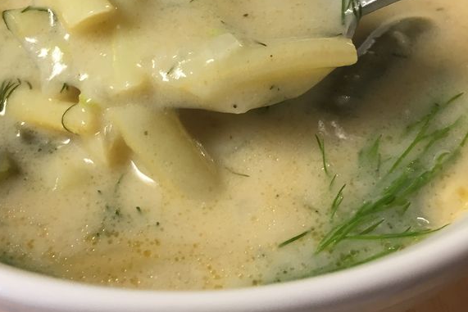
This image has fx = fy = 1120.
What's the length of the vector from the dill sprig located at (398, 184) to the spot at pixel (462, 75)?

3.9 centimeters

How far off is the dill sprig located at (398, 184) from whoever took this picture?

24.7 centimeters

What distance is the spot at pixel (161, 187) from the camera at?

24.8 centimeters

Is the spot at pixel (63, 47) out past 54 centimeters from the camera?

no

